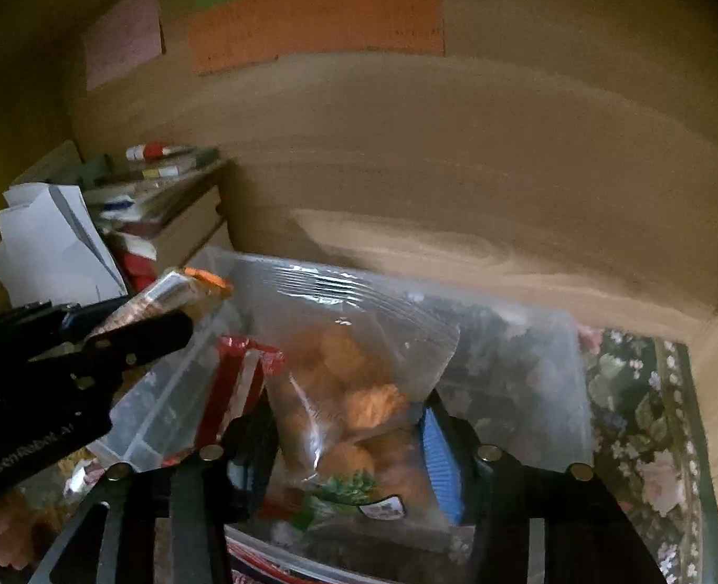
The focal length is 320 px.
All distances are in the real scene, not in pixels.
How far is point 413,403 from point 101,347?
0.371ft

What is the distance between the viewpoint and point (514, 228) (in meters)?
0.23

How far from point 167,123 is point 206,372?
0.792 ft

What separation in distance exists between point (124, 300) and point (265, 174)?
0.555ft

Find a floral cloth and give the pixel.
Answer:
[645, 426]

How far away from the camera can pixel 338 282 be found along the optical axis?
202 millimetres

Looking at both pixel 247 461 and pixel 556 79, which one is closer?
pixel 247 461

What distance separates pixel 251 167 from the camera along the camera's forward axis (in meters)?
0.26

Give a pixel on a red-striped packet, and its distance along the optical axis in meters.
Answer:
(235,379), 0.183 meters

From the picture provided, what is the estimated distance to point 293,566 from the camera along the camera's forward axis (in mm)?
79

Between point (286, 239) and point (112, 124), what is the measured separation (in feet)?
0.87

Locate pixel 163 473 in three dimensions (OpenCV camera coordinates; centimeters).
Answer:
(-5.3, 4.9, 6.6)

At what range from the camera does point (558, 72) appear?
0.14 metres

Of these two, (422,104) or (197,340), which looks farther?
(197,340)

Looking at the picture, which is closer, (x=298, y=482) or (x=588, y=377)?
(x=298, y=482)

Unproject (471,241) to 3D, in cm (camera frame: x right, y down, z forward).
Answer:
(9.0, -4.1, 24.8)

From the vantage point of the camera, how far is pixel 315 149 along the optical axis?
0.24m

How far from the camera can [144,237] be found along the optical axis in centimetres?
21.1

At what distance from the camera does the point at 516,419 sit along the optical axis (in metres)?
0.19
